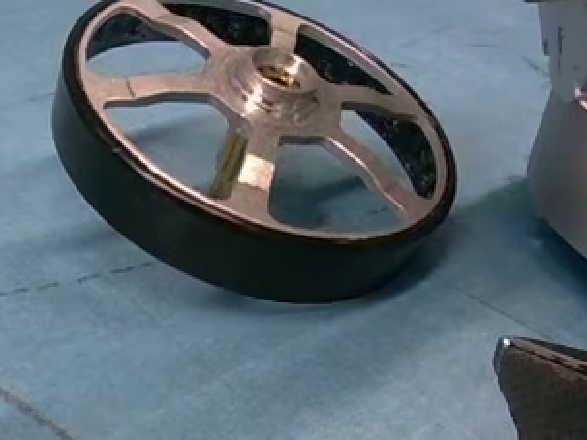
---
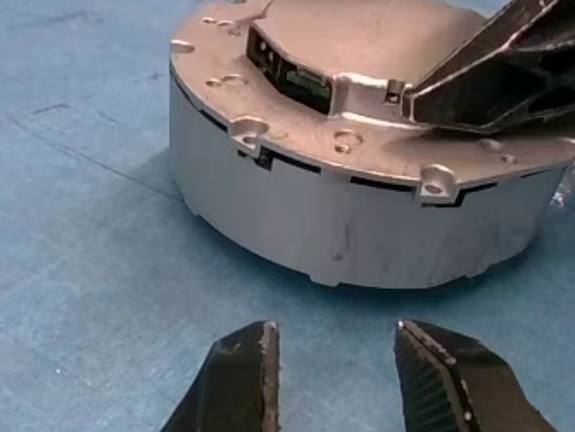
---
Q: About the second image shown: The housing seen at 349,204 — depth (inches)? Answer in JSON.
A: {"answer_in": 5.1}
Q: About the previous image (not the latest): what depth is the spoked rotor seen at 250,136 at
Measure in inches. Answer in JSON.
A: {"answer_in": 5.8}
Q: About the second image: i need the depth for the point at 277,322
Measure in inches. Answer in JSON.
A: {"answer_in": 5.6}
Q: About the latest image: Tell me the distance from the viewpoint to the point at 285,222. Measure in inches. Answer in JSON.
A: {"answer_in": 5.3}
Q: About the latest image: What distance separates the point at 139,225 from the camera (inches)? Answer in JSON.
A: {"answer_in": 6.3}
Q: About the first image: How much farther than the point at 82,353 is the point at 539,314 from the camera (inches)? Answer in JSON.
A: {"answer_in": 1.1}
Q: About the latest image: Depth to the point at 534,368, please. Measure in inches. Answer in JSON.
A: {"answer_in": 5.5}
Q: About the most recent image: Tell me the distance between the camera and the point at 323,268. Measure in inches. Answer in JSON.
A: {"answer_in": 5.5}
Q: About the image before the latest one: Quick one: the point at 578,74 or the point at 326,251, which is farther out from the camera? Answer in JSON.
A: {"answer": "point at 578,74"}
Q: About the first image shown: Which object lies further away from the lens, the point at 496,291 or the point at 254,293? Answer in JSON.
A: {"answer": "point at 496,291"}
